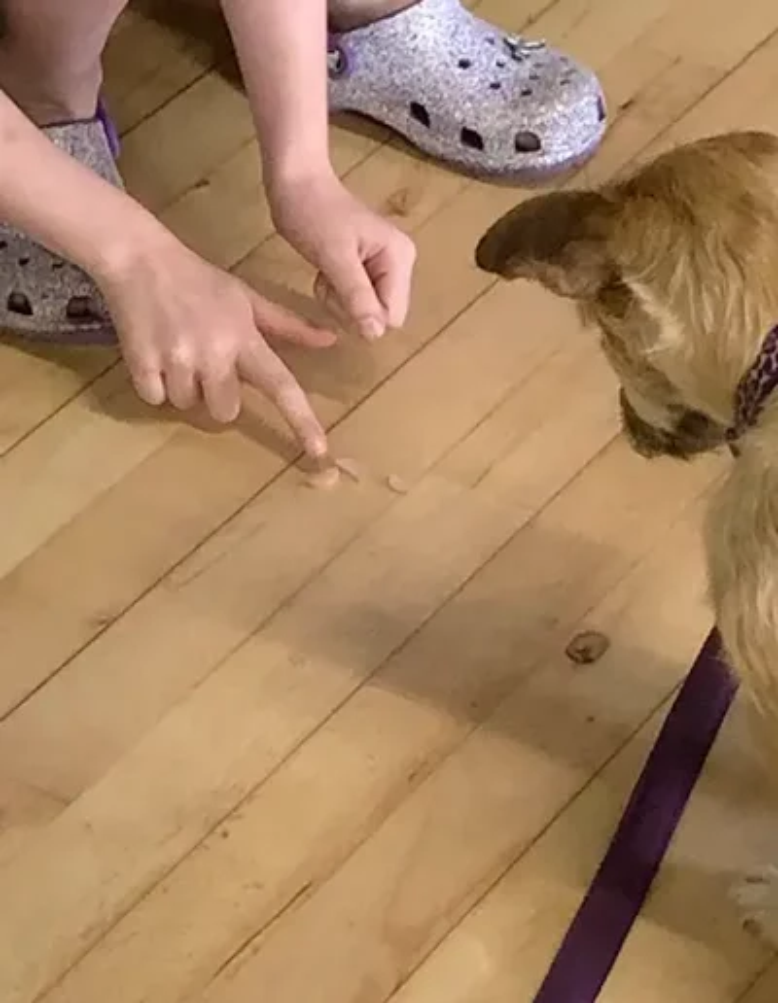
<question>What's the depth to the purple leash at <644, 832>?</question>
<answer>1.50 metres</answer>
<question>Estimate depth: pixel <761, 18>.</question>
<answer>1.95 metres</answer>
<question>Tell me the distance between the camera and pixel <273, 53>.</question>
<answer>1.68 metres</answer>
<question>How far off is pixel <84, 587> from whoever took this picture?</question>
<answer>1.64 metres</answer>
<question>Length of the straight line joining pixel <498, 838> and the purple leash at <644, 832>?</question>
<answer>0.08 metres</answer>
<question>What depth does the camera see pixel <498, 838> at?</question>
<answer>1.52 metres</answer>
<question>Please determine how far apart pixel <273, 53> and pixel <761, 18> are.</question>
<answer>0.41 metres</answer>
